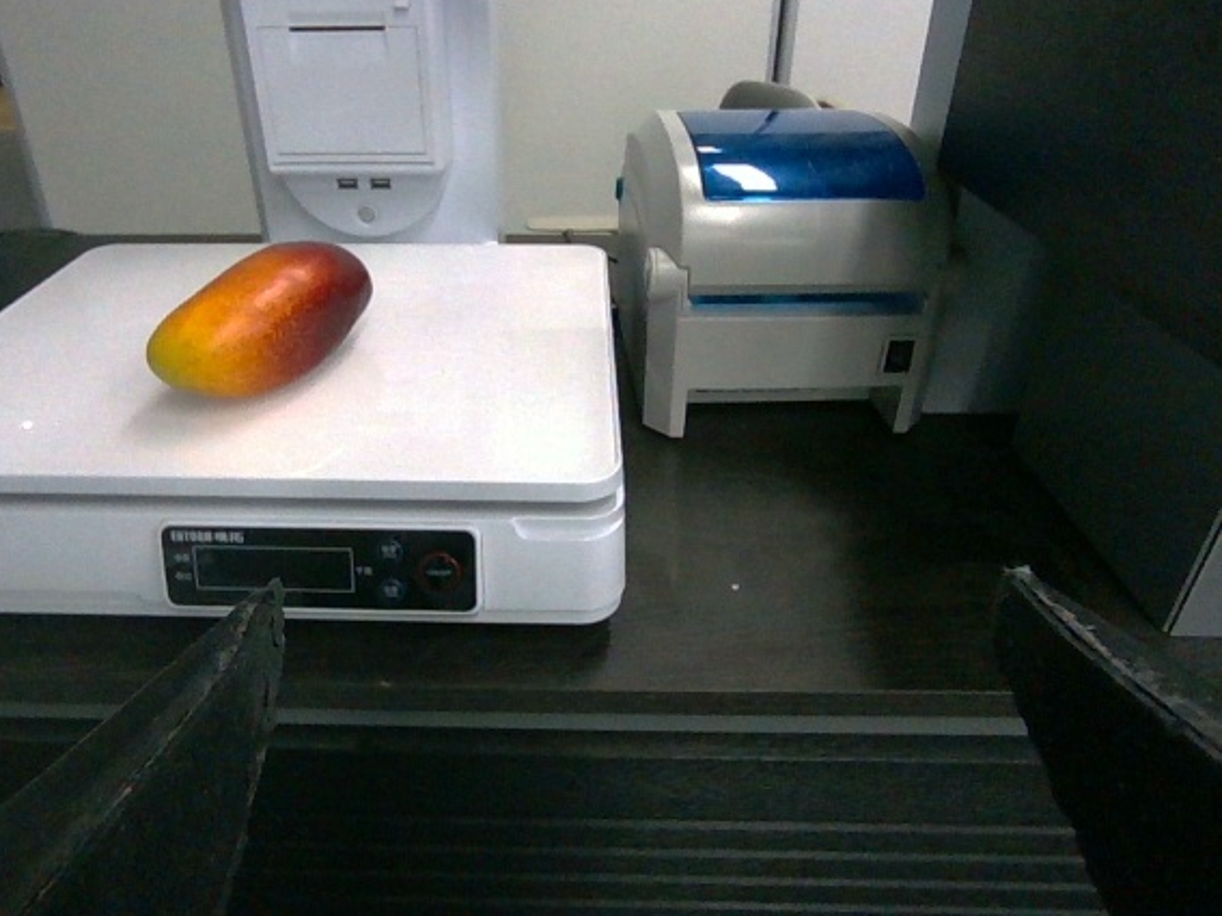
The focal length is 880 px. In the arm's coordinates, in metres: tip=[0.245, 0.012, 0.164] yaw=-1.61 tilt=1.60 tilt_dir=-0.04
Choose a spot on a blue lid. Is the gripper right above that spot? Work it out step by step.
Blue lid: pixel (811, 169)
Where the gripper would land: below the image
Offset right in the image ≈ 0.128 m
Offset up in the image ≈ 0.417 m
Image right, in the arm's axes = (cos(yaw), sin(yaw)) = (cos(-1.61), sin(-1.61)) = (-0.039, -0.999)
Image up, in the arm's axes = (-sin(yaw), cos(yaw)) = (0.999, -0.039)
Move = offset right · image right + offset up · image up = 0.128 · (-0.039, -0.999) + 0.417 · (0.999, -0.039) = (0.412, -0.144) m
Target = tip + move = (0.245, 0.012) + (0.412, -0.144) = (0.657, -0.132) m
Length of the move = √(0.412² + (-0.144)²) = 0.436 m
Lined up (within 0.02 m)? 0.436 ≥ 0.02, so no
